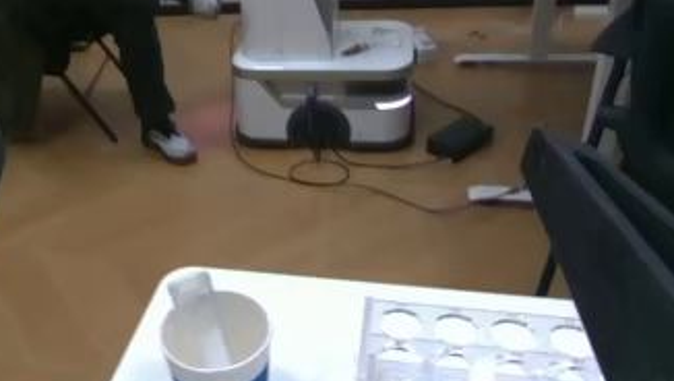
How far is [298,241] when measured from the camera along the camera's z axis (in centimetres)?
182.7

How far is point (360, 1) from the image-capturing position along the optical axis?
3428mm

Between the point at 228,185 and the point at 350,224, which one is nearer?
the point at 350,224

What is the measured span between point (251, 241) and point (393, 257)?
1.242 ft

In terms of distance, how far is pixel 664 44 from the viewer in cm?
104.5

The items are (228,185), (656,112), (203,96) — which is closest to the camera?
(656,112)

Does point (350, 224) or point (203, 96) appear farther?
point (203, 96)

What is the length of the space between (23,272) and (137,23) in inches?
32.01

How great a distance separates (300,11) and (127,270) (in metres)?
0.930

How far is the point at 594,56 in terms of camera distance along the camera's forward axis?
9.211 ft

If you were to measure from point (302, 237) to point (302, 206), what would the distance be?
0.140 m

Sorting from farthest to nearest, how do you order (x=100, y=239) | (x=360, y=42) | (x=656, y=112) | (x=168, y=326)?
1. (x=360, y=42)
2. (x=100, y=239)
3. (x=656, y=112)
4. (x=168, y=326)

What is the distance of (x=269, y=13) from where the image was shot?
204.3 centimetres

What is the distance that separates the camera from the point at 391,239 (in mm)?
1844

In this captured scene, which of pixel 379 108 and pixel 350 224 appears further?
pixel 379 108

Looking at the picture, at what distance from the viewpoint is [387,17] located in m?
3.357

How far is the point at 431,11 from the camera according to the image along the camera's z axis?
3.371 m

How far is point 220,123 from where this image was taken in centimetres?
238.4

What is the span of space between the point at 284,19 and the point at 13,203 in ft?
3.380

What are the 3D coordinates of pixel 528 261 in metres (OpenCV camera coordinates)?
(0.460, 0.175, 1.780)

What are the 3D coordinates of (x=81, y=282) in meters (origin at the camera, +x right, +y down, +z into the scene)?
(-0.668, 0.244, 1.673)

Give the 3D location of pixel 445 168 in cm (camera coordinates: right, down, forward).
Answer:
(31.8, -6.8, 213.6)

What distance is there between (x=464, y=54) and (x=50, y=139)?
1691 mm
